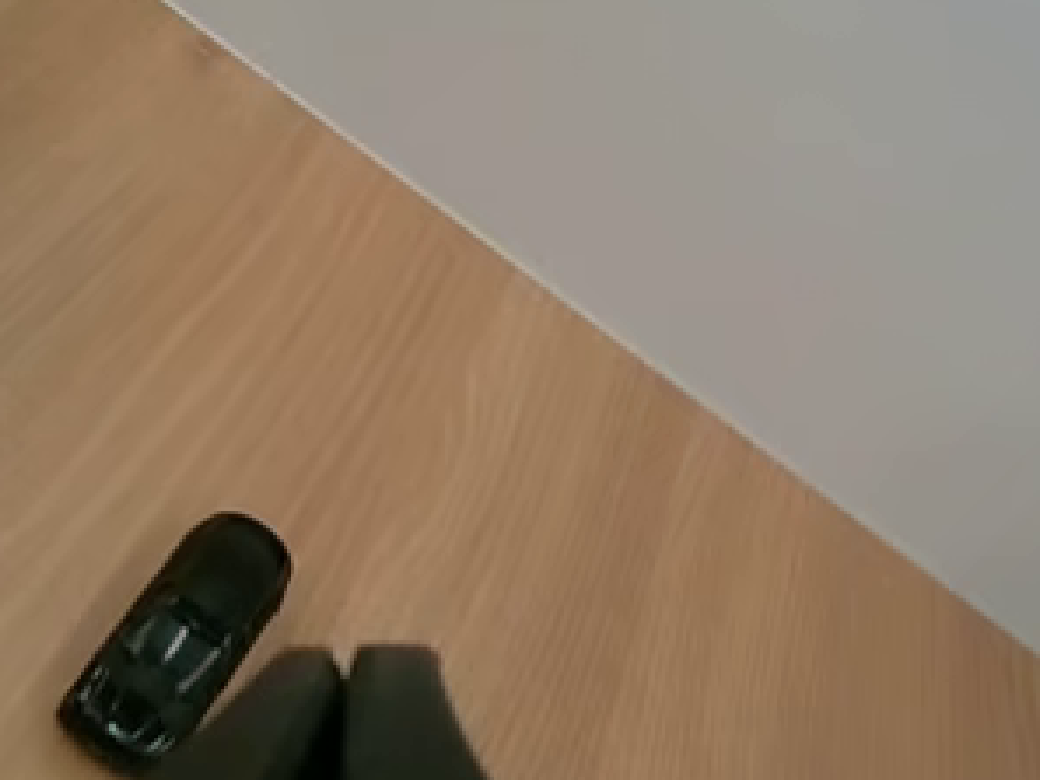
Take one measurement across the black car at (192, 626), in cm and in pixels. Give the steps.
Physical size ≈ 6.5 cm
Opposite edges: (98, 753), (265, 528)
Apparent size = √((265 − 98)² + (753 − 528)²) = 280 px
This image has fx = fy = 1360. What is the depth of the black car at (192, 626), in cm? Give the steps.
Distance = focal length × physical size / apparent size = 1360 × 6.5 / 280 = 31.6 cm
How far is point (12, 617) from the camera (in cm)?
29.7
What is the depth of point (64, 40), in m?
0.422
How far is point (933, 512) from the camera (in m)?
0.494
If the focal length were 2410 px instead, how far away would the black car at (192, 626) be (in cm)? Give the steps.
Distance = focal length × physical size / apparent size = 2410 × 6.5 / 280 = 55.9 cm
